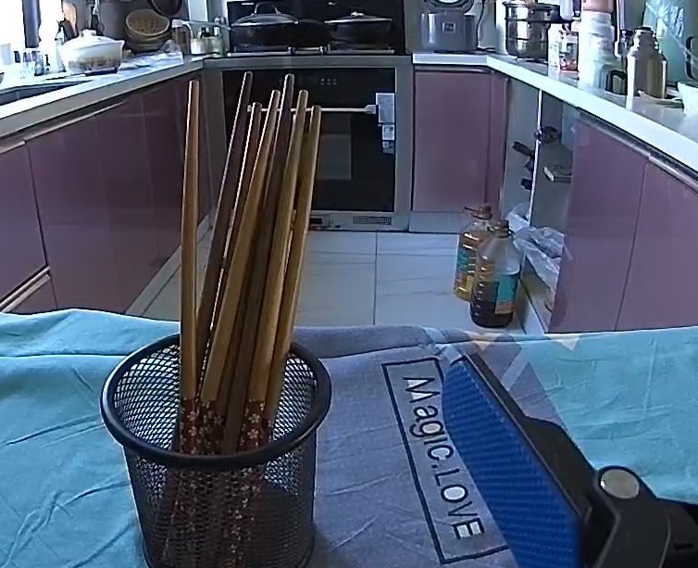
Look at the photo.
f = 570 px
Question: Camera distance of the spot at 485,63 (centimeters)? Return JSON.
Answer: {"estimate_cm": 208.6}

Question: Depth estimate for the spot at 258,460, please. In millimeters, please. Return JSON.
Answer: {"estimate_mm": 176}

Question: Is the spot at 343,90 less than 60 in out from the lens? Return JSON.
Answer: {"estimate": false}

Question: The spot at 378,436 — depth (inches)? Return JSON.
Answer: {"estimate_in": 12.3}

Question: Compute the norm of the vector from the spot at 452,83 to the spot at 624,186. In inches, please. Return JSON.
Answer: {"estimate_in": 52.6}

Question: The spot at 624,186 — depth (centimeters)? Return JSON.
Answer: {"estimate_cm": 97.7}

